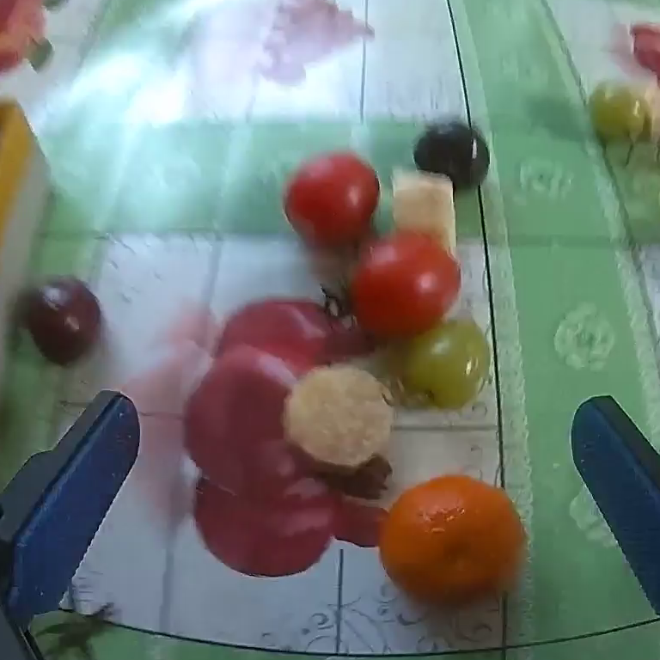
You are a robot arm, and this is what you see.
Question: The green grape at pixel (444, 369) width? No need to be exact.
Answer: 1 inch

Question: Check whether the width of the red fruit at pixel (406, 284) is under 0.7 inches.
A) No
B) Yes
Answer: A)

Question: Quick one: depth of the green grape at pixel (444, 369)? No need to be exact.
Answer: 6 inches

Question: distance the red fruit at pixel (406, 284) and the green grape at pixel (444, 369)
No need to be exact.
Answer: 1 inch

